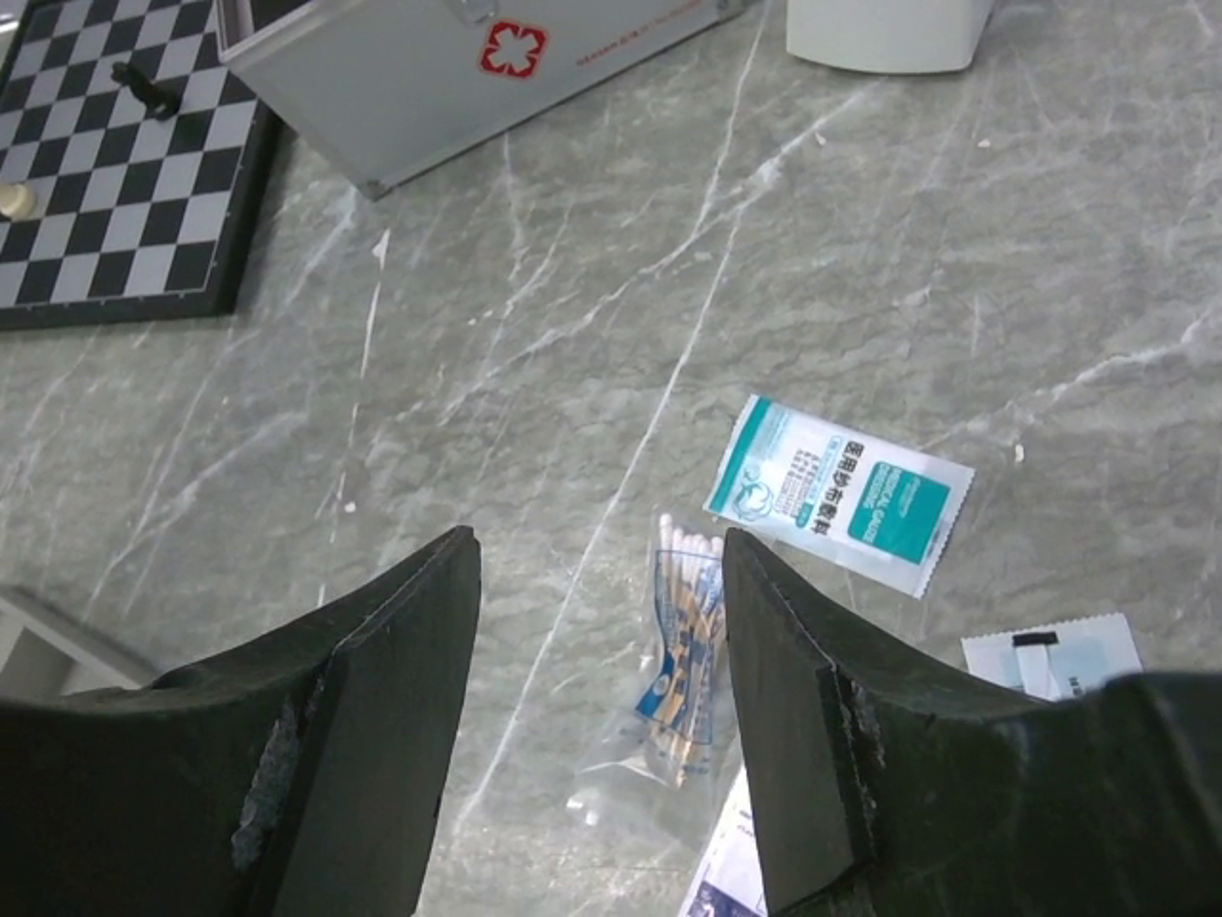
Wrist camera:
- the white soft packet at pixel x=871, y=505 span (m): 0.100
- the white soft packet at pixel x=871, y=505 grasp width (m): 0.056
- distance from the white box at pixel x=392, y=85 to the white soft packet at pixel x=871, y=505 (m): 0.328
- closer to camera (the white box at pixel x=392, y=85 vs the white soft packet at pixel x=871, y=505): white soft packet
